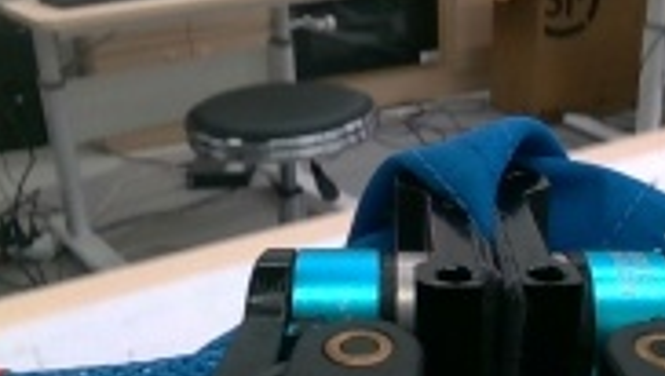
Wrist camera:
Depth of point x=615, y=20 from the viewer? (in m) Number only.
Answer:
2.609
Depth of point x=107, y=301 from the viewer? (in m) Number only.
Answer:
0.451
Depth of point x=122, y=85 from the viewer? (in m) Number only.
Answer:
1.917
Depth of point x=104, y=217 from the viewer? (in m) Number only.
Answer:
2.207
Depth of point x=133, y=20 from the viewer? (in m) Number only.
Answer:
1.403
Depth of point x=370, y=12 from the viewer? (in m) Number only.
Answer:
2.854
